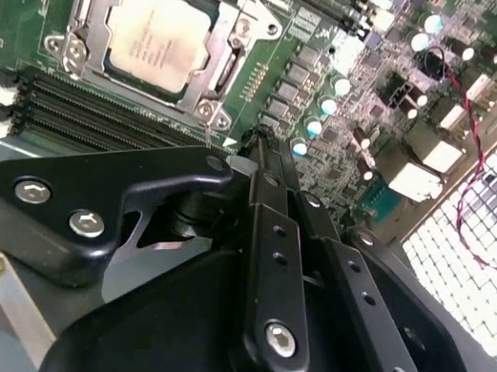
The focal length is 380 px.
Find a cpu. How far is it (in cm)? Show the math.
Position in the image: (163, 33)
Edge pixels: (111, 14), (205, 61)
Size in pixels = √((205 - 111)² + (61 - 14)²) = 105 px
Actual size ≈ 4.8 cm
Distance = focal length × actual size / size in pixels = 380 × 4.8 / 105 = 17.4 cm
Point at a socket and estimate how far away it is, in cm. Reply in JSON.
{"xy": [222, 54], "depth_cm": 18.7}
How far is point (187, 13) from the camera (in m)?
0.175
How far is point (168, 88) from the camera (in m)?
0.195
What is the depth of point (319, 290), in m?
0.092
